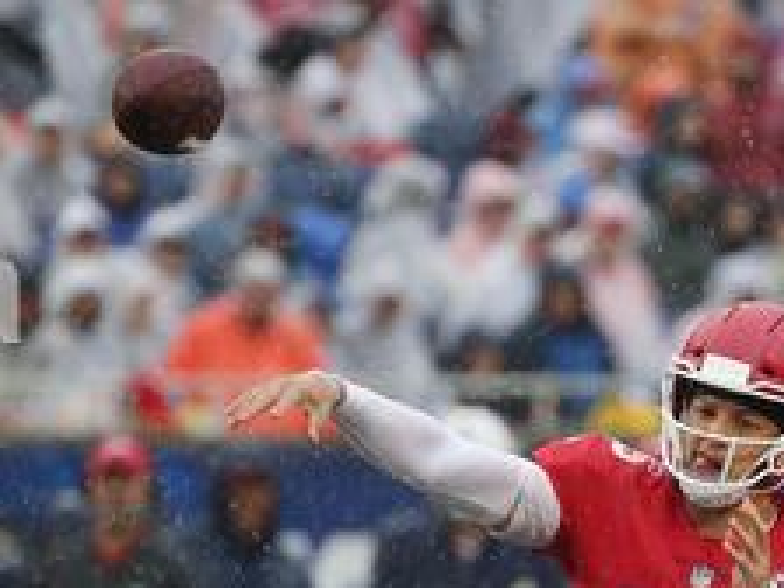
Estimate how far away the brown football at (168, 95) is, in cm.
1735.9
